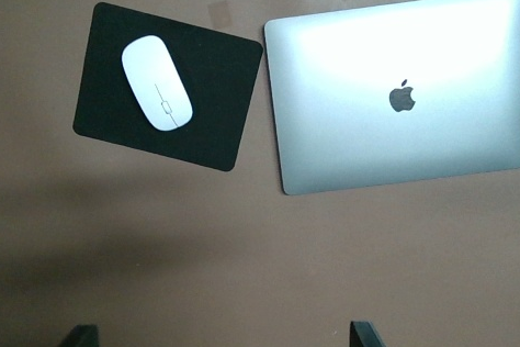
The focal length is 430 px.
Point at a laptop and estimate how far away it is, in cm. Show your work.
Position in the image: (409, 90)
Endpoints: (394, 4), (415, 179)
Span in the image = sqrt((415 - 394)^2 + (179 - 4)^2) = 176 px
True span ≈ 20.8 cm
Distance from the camera = focal length * true span / span in the image = 430 * 20.8 / 176 = 50.8 cm
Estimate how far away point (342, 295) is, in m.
0.561
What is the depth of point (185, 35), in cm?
50.1
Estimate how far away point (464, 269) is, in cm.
55.0
